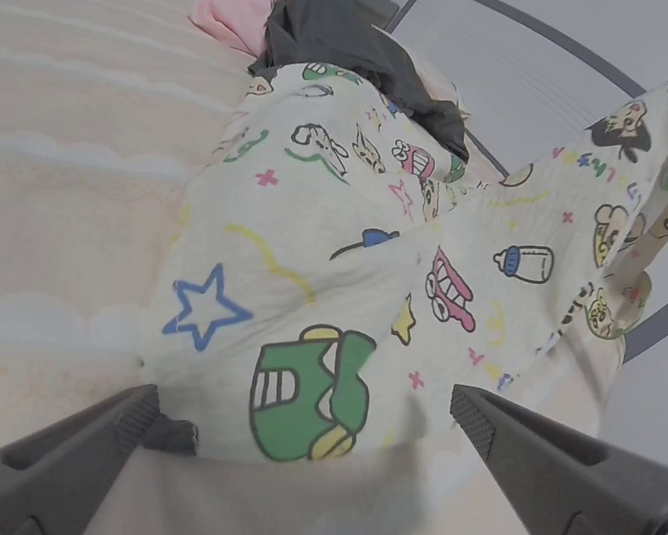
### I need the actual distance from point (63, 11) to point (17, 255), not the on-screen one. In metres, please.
Roughly 0.234 metres.

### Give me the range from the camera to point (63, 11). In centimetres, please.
Roughly 13.7 centimetres.

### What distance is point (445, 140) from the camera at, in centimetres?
Roughly 52.5 centimetres.

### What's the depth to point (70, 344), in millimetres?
Roughly 65 millimetres.

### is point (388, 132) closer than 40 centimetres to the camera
Yes.

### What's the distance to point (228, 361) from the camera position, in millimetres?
Roughly 87 millimetres.

